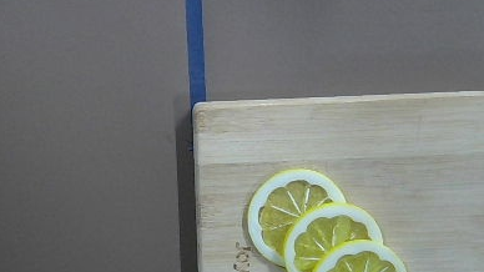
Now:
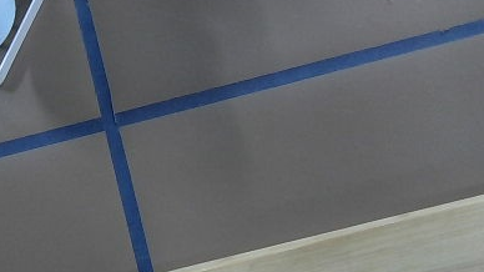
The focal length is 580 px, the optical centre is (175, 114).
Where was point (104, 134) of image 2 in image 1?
out of view
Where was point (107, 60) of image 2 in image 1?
out of view
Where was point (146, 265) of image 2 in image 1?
[199, 90]
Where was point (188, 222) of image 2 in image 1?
[254, 54]
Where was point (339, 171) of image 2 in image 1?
[430, 32]
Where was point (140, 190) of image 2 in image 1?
[209, 9]
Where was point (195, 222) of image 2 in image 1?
[261, 55]
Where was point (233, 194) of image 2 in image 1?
[309, 33]
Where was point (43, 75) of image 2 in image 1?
out of view
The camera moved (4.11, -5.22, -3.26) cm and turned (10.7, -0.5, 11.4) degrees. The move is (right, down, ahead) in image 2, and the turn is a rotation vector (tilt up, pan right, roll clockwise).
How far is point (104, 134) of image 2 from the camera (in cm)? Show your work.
Same point in image 1: out of view, so can't triangulate
Estimated depth ~ 39.8 cm
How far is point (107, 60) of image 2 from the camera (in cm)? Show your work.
Same point in image 1: out of view, so can't triangulate
Estimated depth ~ 40.4 cm
